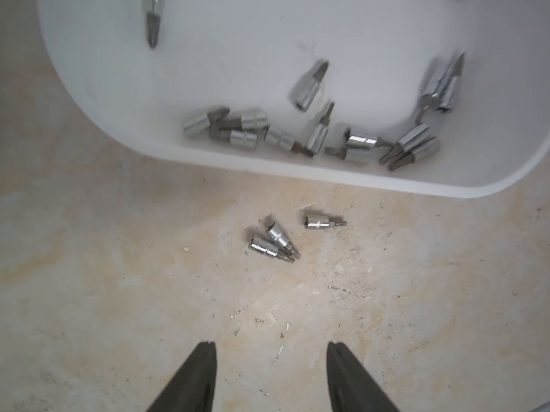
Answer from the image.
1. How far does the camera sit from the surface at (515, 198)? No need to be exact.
The surface at (515, 198) sits about 0.21 metres away.
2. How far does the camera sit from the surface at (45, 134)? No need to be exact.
The surface at (45, 134) sits about 0.14 metres away.
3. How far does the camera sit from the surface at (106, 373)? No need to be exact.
The surface at (106, 373) sits about 0.17 metres away.
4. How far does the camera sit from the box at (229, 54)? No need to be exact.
The box at (229, 54) sits about 0.15 metres away.
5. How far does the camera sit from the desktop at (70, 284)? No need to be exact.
The desktop at (70, 284) sits about 0.16 metres away.
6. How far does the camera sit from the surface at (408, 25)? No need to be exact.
The surface at (408, 25) sits about 0.17 metres away.
